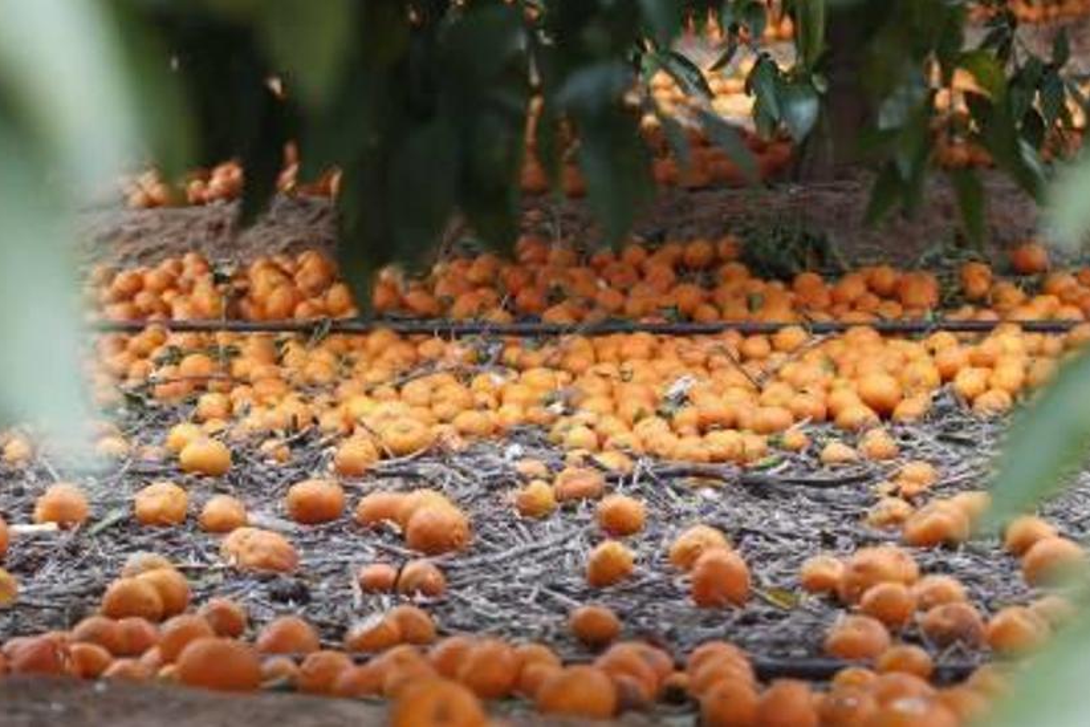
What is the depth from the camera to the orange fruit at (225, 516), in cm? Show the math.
Edges: (196, 518), (248, 518)
Real size across the line of sight: about 9.8 cm
Size in pixels = 248 - 196 = 52 px
Focal length: about 2210 px
Distance from the camera = focal length * real size / size in pixels = 2210 * 9.8 / 52 = 416.5 cm
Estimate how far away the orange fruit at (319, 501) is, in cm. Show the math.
Edges: (284, 501), (346, 501)
Real size across the line of sight: about 12.1 cm
Size in pixels = 346 - 284 = 62 px
Distance from the camera = focal length * real size / size in pixels = 2210 * 12.1 / 62 = 431.3 cm
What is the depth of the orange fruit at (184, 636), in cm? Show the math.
Edges: (160, 657), (211, 625)
Real size across the line of sight: about 8.4 cm
Size in pixels = sqrt((211 - 160)^2 + (657 - 625)^2) = 60 px
Distance from the camera = focal length * real size / size in pixels = 2210 * 8.4 / 60 = 309.4 cm
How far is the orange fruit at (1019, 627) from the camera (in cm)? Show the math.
Edges: (983, 631), (1047, 630)
Real size across the line of sight: about 8.9 cm
Size in pixels = sqrt((1047 - 983)^2 + (631 - 630)^2) = 64 px
Distance from the camera = focal length * real size / size in pixels = 2210 * 8.9 / 64 = 307.3 cm
